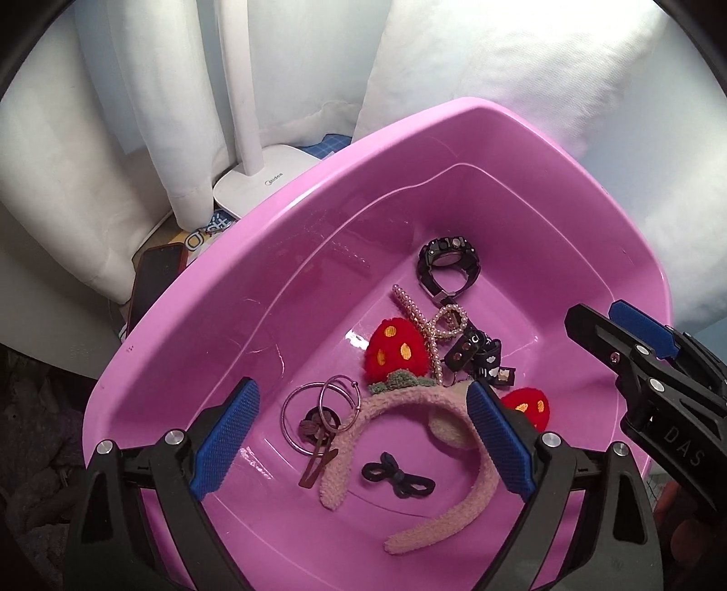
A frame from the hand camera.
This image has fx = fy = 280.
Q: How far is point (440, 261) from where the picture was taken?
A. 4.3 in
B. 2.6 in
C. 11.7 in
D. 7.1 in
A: C
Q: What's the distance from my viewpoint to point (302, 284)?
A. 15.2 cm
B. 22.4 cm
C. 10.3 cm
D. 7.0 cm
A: A
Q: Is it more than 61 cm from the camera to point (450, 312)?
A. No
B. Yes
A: A
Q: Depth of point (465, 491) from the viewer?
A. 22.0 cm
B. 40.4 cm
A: A
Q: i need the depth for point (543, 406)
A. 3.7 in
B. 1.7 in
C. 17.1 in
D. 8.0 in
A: D
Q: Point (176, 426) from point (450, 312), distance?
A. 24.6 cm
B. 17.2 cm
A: A
